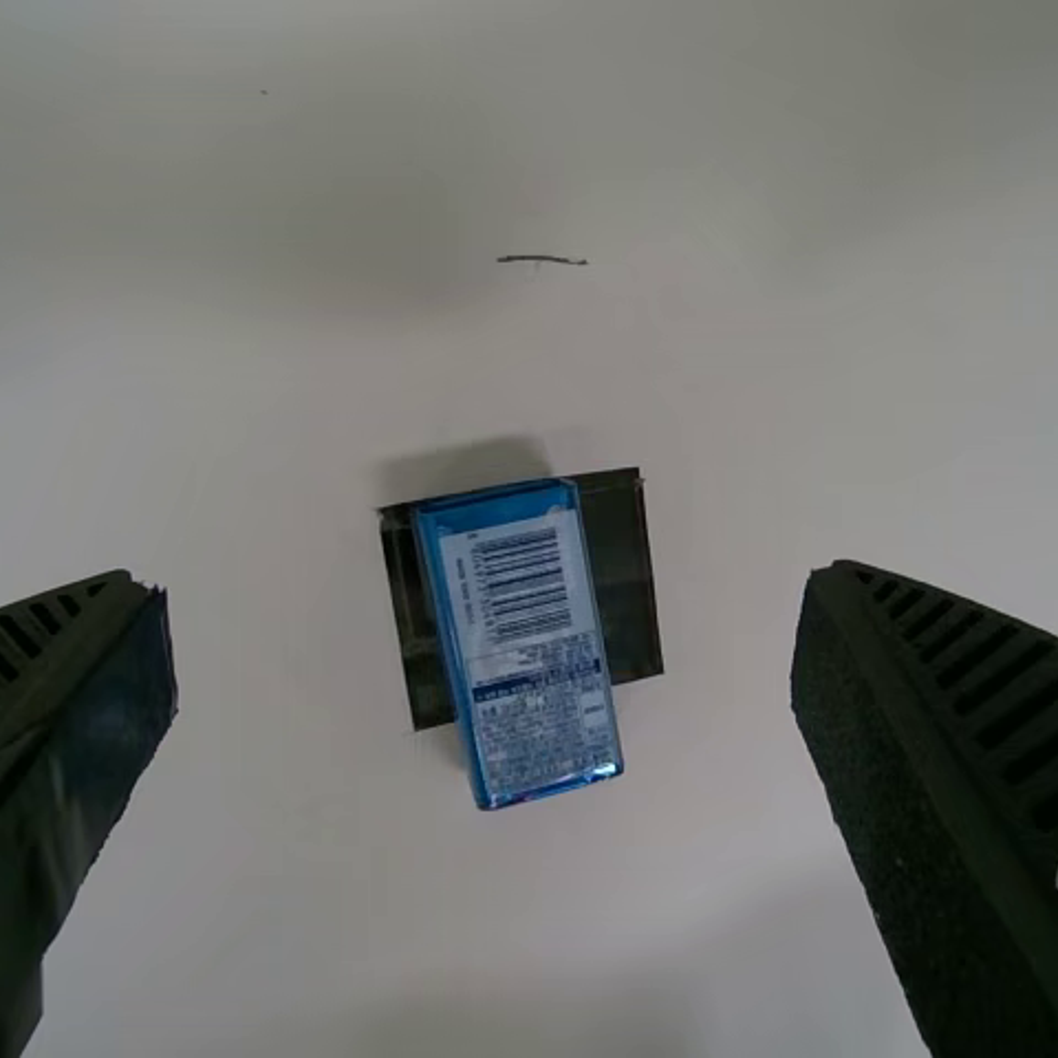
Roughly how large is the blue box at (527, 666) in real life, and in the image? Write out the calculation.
Real span ~ 7.6 cm
Endpoints: (492, 491), (552, 791)
Apparent span = sqrt((552 - 492)**2 + (791 - 491)**2) = 306 px
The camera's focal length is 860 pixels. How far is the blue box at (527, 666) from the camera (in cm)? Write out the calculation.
Depth = focal length * real span / apparent span = 860 * 7.6 / 306 = 21.4 cm
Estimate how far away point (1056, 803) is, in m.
0.073
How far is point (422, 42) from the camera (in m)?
0.202
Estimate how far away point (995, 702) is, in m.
0.085
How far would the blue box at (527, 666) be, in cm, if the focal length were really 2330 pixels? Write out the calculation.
Depth = focal length * real span / apparent span = 2330 * 7.6 / 306 = 57.9 cm
